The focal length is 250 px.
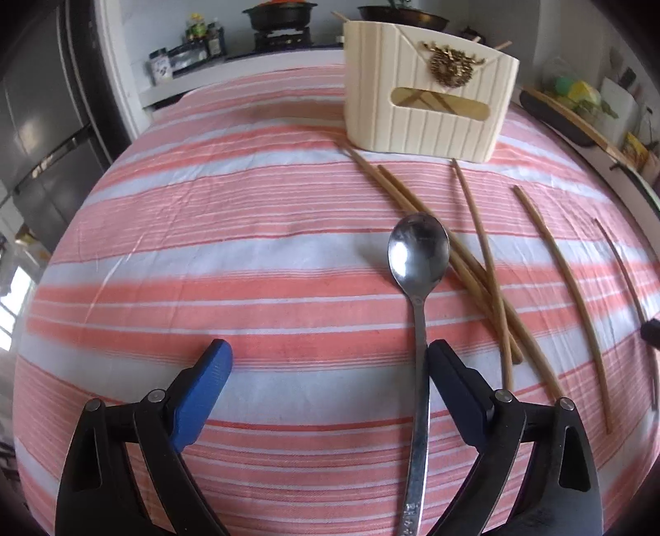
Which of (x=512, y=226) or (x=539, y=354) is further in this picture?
(x=512, y=226)

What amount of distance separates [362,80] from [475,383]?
0.724 feet

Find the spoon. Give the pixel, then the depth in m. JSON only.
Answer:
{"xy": [419, 289], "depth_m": 0.129}

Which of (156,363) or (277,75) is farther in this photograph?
(277,75)

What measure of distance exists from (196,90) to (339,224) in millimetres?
627

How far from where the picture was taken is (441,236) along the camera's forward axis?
131 mm

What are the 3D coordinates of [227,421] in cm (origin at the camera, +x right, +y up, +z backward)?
(-4.6, -6.7, -9.5)

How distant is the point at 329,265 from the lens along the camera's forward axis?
0.143 meters

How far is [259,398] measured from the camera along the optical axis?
0.102m

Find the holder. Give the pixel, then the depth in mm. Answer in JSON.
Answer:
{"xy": [429, 107], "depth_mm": 175}

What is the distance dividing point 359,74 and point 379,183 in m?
0.099

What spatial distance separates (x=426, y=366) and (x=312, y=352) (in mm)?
54

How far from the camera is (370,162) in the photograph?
204 millimetres

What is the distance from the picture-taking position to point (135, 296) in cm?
13.2

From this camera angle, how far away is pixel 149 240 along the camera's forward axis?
16.0 centimetres

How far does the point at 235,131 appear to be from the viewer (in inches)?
9.94

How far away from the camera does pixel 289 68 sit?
18.55 inches

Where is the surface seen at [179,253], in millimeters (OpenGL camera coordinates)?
(-100, 13, -151)

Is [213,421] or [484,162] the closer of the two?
[213,421]
